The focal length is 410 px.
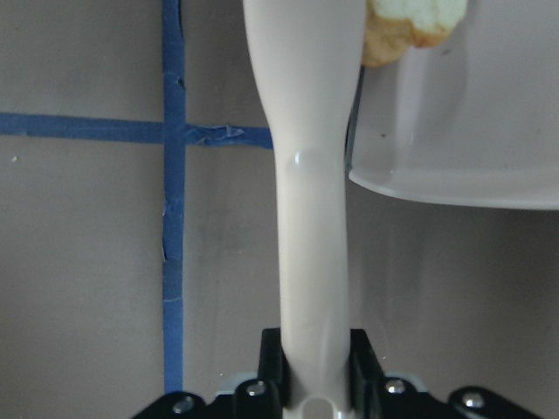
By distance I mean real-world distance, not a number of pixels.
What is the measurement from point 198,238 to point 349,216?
2.91 inches

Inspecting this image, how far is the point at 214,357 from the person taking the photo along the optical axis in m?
0.220

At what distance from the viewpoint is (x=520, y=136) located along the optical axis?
0.184m

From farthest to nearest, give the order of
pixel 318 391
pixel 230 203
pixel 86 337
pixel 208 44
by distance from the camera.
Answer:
pixel 86 337 → pixel 230 203 → pixel 208 44 → pixel 318 391

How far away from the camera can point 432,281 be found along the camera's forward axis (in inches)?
8.19

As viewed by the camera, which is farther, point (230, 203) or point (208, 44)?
point (230, 203)

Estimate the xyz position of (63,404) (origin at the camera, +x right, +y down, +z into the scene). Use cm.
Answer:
(-12.5, 10.8, 22.7)

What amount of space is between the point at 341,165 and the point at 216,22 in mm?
86

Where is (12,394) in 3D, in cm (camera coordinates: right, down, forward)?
(-15.1, 10.1, 22.4)

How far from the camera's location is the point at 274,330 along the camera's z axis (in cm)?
14.6

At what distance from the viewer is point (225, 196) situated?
0.193 meters

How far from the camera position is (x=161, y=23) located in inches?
6.66

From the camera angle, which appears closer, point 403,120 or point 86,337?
point 403,120

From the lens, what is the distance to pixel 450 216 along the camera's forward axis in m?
0.198

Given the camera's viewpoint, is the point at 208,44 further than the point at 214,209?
No

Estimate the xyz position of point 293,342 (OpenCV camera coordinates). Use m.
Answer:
(0.002, 0.043, 0.133)

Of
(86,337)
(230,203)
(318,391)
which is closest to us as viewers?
(318,391)

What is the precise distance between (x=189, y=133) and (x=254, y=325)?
0.103m

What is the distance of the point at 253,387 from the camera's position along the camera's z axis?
4.32 inches

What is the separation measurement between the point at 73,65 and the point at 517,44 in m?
0.189

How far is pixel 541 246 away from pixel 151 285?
19.6 cm

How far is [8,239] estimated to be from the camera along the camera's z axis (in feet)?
0.648
